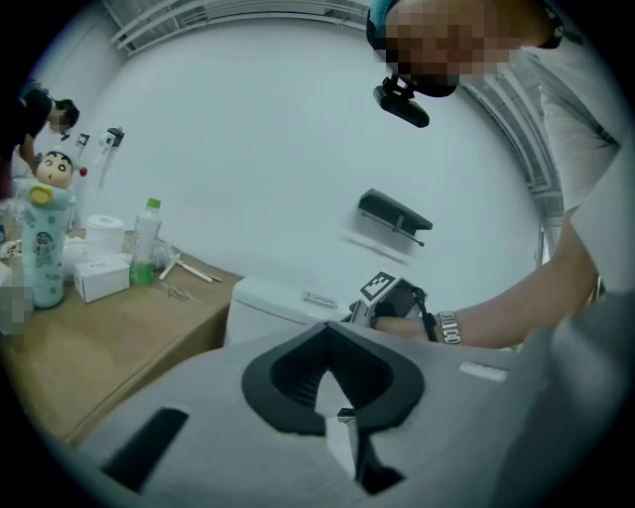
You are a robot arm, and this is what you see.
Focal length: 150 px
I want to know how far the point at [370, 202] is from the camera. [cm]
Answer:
51.7
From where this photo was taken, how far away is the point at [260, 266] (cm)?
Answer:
51.7
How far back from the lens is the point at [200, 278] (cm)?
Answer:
38.1
